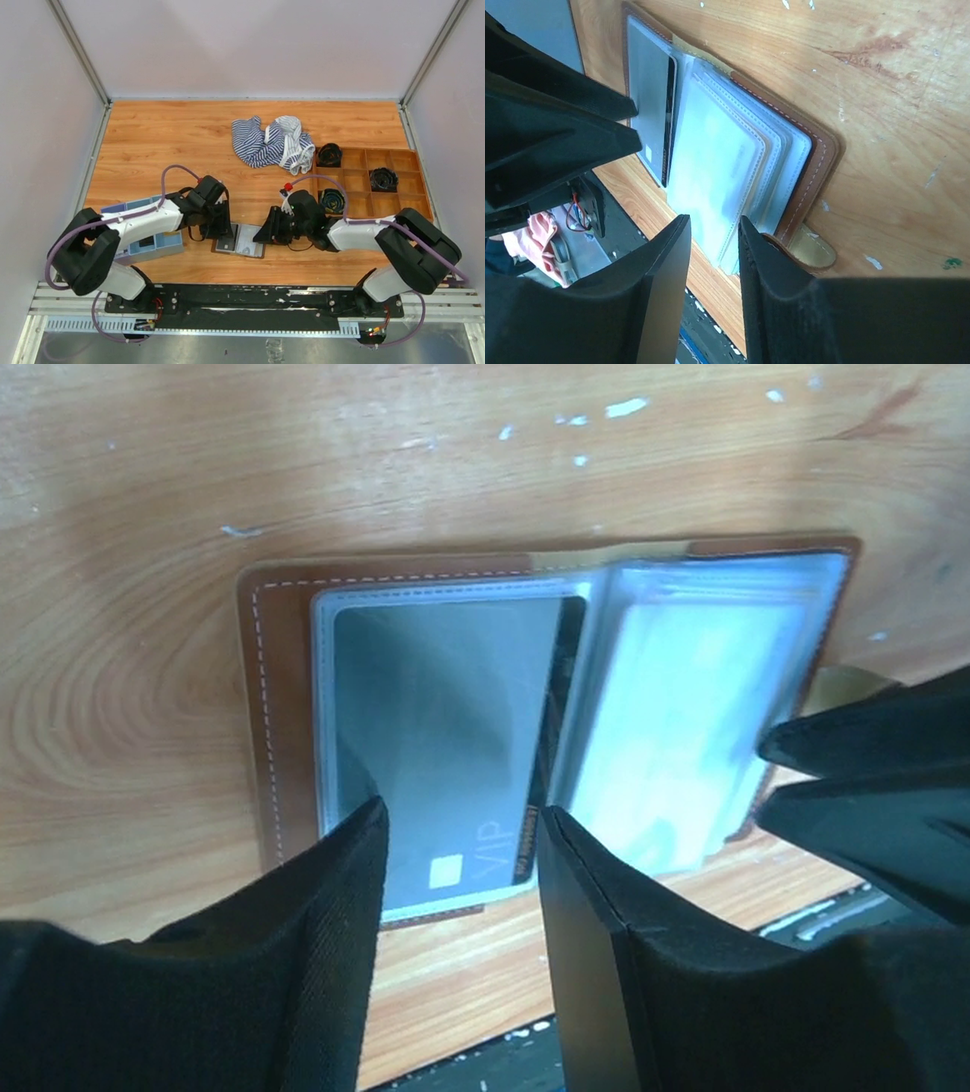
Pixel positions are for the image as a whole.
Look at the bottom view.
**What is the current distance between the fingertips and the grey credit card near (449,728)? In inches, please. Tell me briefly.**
Measured at the fingertips, my distance to the grey credit card near (449,728) is 0.8 in.

